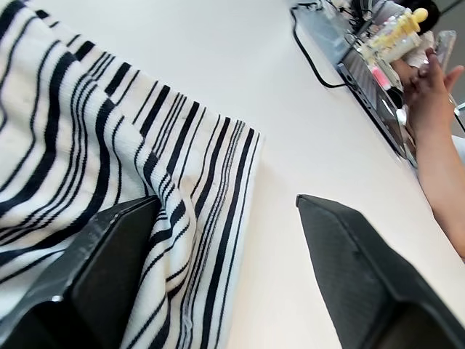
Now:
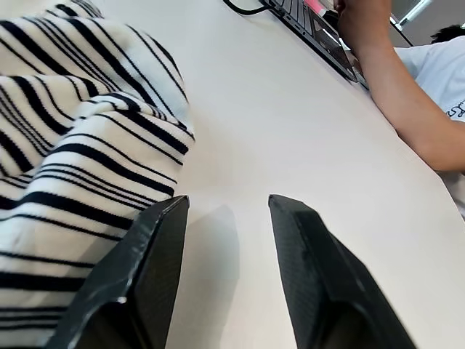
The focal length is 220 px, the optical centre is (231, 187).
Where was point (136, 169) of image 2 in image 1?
moved
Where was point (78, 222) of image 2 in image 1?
moved
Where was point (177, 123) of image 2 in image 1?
moved
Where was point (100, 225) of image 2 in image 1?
moved
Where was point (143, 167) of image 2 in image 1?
moved
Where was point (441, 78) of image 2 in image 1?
out of view
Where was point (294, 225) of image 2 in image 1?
on the gripper
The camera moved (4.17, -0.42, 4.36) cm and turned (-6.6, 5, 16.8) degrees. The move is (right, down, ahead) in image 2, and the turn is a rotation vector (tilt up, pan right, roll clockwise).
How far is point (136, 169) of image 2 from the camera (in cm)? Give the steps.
Match in image 1: it moved, so can't triangulate
Depth ~ 9.4 cm
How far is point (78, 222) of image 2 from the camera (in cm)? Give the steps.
Match in image 1: it moved, so can't triangulate
Depth ~ 7.2 cm
